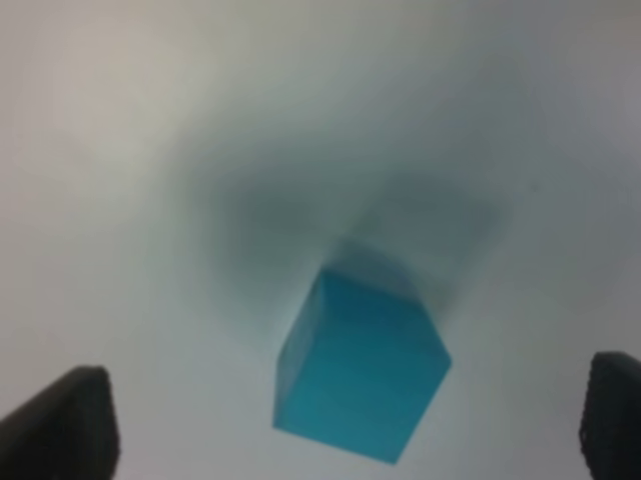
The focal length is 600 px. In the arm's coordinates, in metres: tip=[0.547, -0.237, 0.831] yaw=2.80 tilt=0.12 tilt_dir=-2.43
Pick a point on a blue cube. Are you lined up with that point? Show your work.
Blue cube: pixel (364, 365)
Spot straight below the gripper: (324, 307)
Offset right in the picture ≈ 0.010 m
Offset up in the picture ≈ -0.013 m
Picture right, in the arm's axes = (cos(yaw), sin(yaw)) = (cos(2.80), sin(2.80)) = (-0.942, 0.335)
Picture up, in the arm's axes = (-sin(yaw), cos(yaw)) = (-0.335, -0.942)
Move = offset right × picture right + offset up × picture up = 0.010 × (-0.942, 0.335) + (-0.013) × (-0.335, -0.942) = (-0.005, 0.016) m
Target = tip + move = (0.547, -0.237) + (-0.005, 0.016) = (0.542, -0.221) m
Distance to move = √((-0.005)² + 0.016²) = 0.017 m
Lined up (within 0.02 m)? 0.017 < 0.02, so yes
